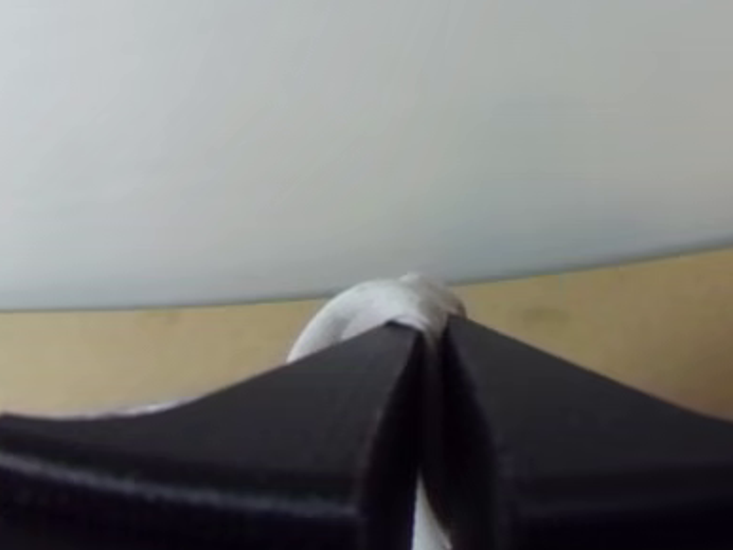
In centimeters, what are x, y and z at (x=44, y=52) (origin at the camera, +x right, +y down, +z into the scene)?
(-25.1, -15.8, 43.4)

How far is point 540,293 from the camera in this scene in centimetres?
45.5

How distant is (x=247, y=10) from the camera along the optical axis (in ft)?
1.317

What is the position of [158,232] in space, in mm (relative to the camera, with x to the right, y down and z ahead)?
(-175, -31, 528)

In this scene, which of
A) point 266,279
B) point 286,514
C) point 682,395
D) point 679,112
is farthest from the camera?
point 266,279

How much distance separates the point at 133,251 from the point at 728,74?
0.496 metres

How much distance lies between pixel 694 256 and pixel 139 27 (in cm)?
43.6

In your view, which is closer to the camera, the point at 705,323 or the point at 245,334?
the point at 705,323

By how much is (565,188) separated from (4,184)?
47.6 cm

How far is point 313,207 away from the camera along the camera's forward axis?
495 millimetres

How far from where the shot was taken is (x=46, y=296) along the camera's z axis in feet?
1.951

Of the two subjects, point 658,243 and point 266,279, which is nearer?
point 658,243

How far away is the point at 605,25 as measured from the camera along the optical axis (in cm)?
38.1

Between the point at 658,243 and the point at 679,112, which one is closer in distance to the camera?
the point at 679,112

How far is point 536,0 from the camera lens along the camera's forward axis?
0.376 m

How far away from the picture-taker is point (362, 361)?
81 mm

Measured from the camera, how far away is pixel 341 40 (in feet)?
1.342

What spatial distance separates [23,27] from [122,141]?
12.1 centimetres

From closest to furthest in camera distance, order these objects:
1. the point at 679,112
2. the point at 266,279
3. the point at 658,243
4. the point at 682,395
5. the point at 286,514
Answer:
the point at 286,514 < the point at 682,395 < the point at 679,112 < the point at 658,243 < the point at 266,279

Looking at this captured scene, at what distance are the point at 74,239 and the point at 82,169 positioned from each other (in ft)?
0.253

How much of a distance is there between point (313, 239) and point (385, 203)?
2.66 inches

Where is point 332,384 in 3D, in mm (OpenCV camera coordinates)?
(-4, 12, 71)

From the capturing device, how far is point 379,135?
0.451 metres
